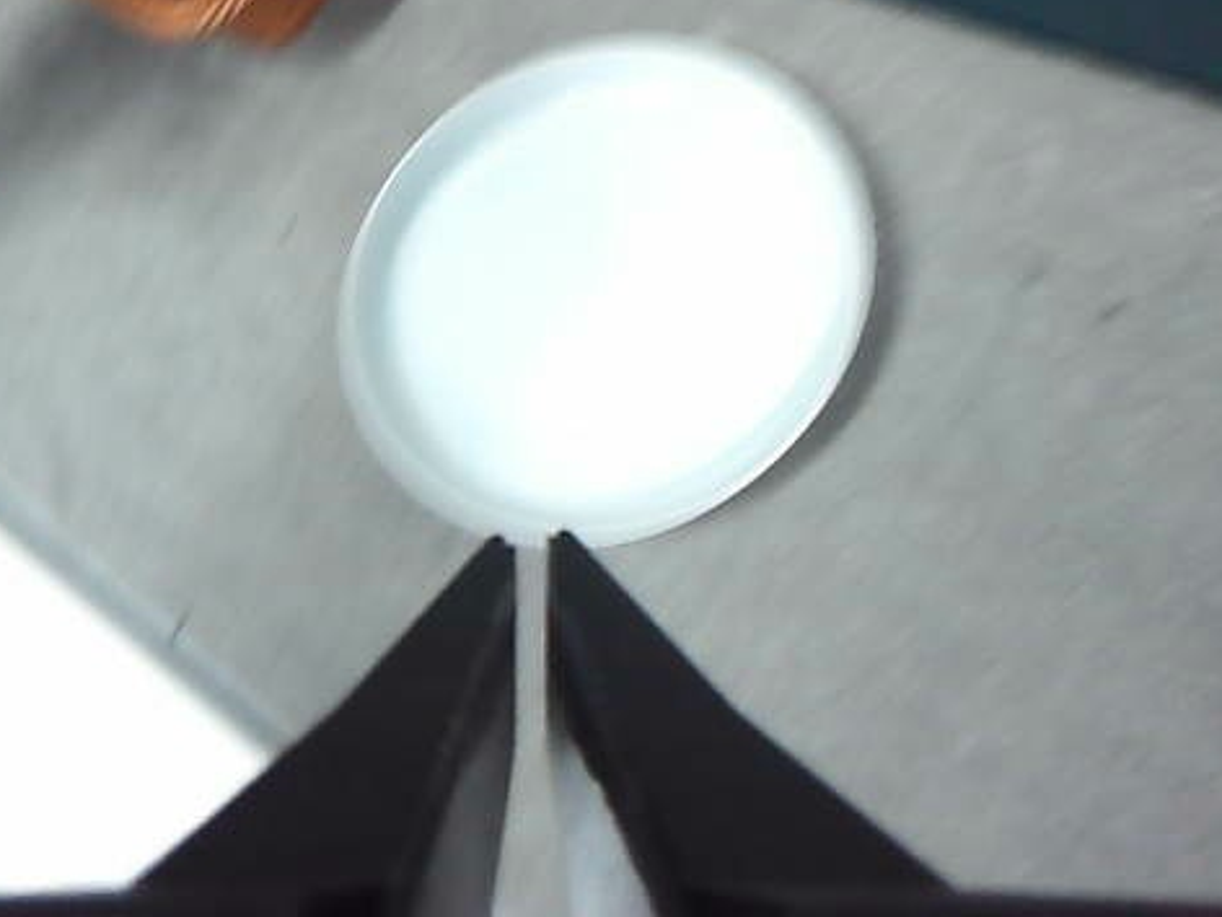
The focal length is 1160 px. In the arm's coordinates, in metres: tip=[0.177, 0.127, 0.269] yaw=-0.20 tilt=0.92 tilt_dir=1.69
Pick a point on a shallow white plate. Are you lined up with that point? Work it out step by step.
Shallow white plate: at (612, 275)
Going straight down, the gripper lands at: (858, 790)
Error right in the picture ≈ -0.061 m
Error up in the picture ≈ 0.166 m
Picture right, in the arm's axes = (cos(yaw), sin(yaw)) = (cos(-0.20), sin(-0.20)) = (0.980, -0.199)
Picture up, in the arm's axes = (-sin(yaw), cos(yaw)) = (0.199, 0.980)
Move = error right * picture right + error up * picture up = -0.061 * (0.980, -0.199) + 0.166 * (0.199, 0.980) = (-0.027, 0.175) m
Goal = tip + move = (0.177, 0.127) + (-0.027, 0.175) = (0.150, 0.302) m
Distance to move = sqrt((-0.027)^2 + 0.175^2) = 0.177 m
Lined up (within 0.02 m)? 0.177 >= 0.02, so no
